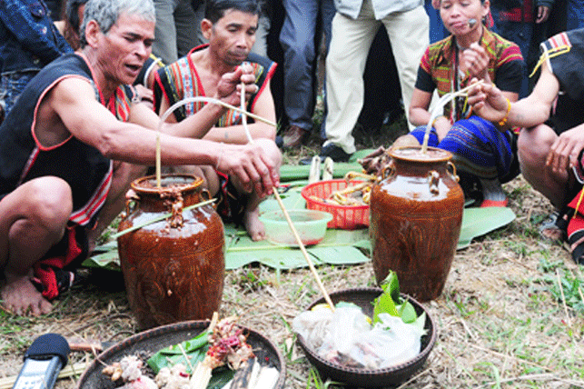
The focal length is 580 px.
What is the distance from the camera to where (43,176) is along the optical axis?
106 inches

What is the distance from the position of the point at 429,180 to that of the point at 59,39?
3.09 m

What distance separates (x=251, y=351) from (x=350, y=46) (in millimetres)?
3628

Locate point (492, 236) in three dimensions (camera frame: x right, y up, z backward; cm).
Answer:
(121, -25, -343)

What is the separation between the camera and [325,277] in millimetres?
3019

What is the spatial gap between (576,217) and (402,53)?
2.27 m

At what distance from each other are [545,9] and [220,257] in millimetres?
4256

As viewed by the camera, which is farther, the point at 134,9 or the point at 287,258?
the point at 287,258

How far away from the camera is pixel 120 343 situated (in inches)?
82.6

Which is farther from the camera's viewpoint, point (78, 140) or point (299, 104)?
point (299, 104)

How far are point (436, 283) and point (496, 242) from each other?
877 millimetres

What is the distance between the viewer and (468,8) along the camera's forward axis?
147 inches

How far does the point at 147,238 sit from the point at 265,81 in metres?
1.63

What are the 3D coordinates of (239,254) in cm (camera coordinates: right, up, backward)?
(-29, -33, -325)

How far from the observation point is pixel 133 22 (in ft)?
8.75

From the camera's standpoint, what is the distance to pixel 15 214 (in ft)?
8.45

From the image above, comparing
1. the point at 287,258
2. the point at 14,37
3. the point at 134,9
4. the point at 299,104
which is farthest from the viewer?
the point at 299,104

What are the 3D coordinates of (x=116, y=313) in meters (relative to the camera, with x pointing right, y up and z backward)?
(-0.80, -0.54, -2.74)

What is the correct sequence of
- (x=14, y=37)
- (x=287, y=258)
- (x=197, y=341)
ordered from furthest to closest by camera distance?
(x=14, y=37), (x=287, y=258), (x=197, y=341)

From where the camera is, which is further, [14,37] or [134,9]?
[14,37]

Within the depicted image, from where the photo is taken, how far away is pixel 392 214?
2582 millimetres

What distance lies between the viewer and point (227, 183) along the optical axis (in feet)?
11.9

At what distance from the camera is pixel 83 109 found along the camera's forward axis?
249 cm
